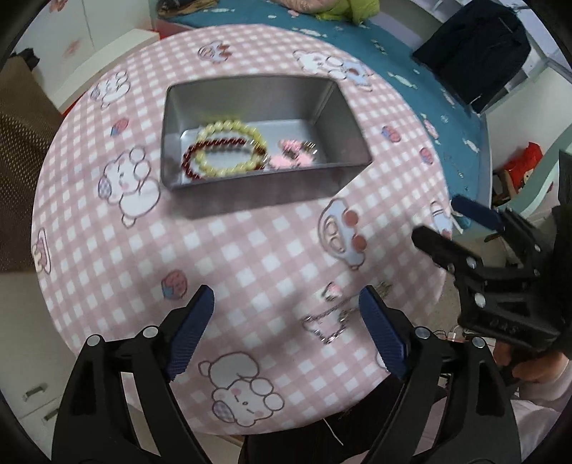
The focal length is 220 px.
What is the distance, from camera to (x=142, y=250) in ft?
0.516

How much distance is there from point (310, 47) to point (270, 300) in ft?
1.221

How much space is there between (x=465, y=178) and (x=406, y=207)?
0.786 m

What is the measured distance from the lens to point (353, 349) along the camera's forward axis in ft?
0.582

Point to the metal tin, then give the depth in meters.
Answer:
(351, 118), 0.155 meters

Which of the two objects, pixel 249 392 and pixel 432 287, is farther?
pixel 432 287

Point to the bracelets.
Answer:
(223, 154)

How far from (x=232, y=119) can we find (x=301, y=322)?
198 millimetres

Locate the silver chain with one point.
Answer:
[331, 319]

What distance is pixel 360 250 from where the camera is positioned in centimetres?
20.1

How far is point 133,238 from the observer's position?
0.516 feet

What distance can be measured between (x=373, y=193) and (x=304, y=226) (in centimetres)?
8.8

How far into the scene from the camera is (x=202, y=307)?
0.101 meters

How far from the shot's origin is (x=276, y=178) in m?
0.137

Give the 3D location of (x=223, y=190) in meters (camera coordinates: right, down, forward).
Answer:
(-0.040, -0.025, 0.135)

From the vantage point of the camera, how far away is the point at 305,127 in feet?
0.715

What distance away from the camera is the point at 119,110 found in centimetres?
17.6

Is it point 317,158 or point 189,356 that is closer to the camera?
point 189,356

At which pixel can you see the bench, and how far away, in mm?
[250,250], 179 mm

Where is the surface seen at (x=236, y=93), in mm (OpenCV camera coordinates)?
(-42, -116, 158)

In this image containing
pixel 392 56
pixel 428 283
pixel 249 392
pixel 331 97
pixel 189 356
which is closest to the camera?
pixel 189 356
